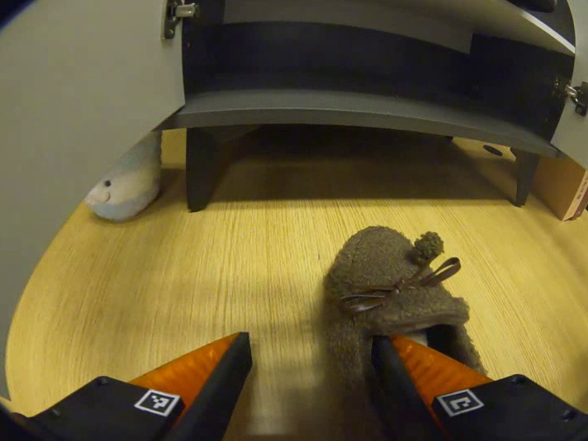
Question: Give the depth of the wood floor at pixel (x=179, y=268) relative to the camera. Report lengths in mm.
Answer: That's 237 mm.

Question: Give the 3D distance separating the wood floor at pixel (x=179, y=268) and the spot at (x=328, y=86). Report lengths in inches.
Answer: Looks like 11.1 in.

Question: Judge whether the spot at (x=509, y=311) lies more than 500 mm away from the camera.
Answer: Nope

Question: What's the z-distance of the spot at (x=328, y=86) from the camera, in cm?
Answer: Maybe 27.8 cm.

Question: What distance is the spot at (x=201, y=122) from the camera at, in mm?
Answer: 204 mm from the camera.

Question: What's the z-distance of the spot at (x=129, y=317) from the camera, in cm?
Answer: Approximately 19.1 cm.

